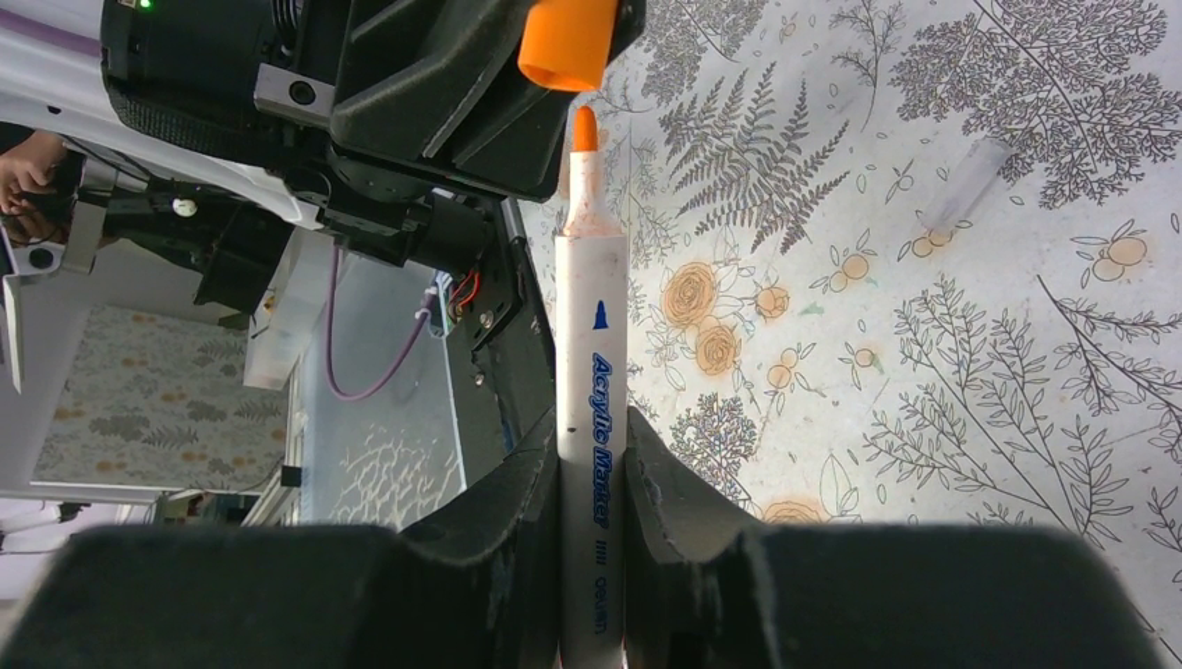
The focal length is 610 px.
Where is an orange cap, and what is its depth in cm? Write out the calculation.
Position in the image: (572, 38)
Opposite edges: (525, 33), (608, 49)
Apparent size = sqrt((608 - 525)**2 + (49 - 33)**2) = 85 px
Physical size ~ 1.2 cm
Distance from the camera = focal length * physical size / apparent size = 610 * 1.2 / 85 = 8.6 cm
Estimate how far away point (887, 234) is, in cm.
26.5
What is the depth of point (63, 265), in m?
0.776
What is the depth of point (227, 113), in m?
0.208
